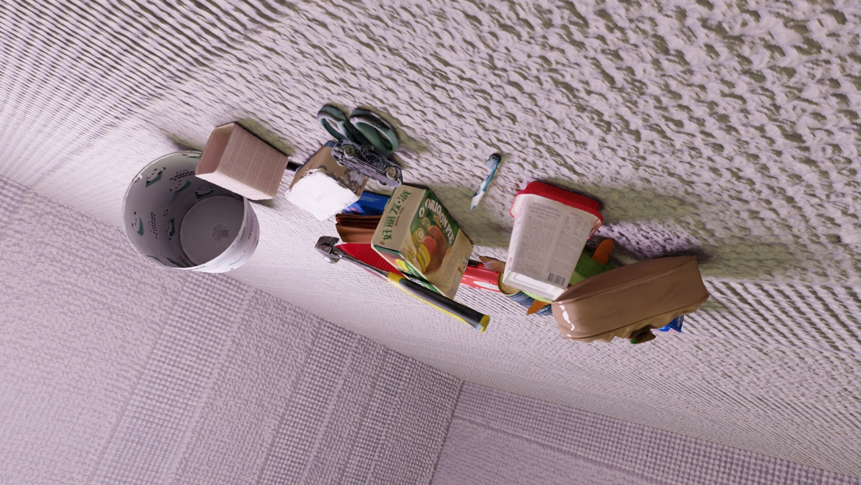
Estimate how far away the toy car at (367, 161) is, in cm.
83.9
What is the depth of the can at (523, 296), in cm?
113.1
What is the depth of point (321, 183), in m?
0.95
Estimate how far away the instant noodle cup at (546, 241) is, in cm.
81.8
